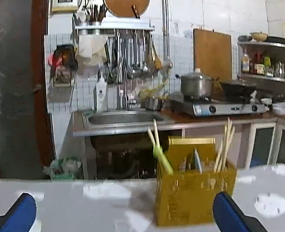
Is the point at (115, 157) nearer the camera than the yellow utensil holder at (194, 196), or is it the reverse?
Looks like the yellow utensil holder at (194, 196).
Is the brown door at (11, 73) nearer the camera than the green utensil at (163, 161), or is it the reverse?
Looks like the green utensil.
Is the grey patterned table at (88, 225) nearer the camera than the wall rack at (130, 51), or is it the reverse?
Looks like the grey patterned table.
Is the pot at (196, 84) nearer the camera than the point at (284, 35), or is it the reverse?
Looks like the pot at (196, 84).
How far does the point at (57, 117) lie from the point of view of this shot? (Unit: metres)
Around 1.547 m.
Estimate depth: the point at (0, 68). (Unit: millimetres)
1357 mm or so.
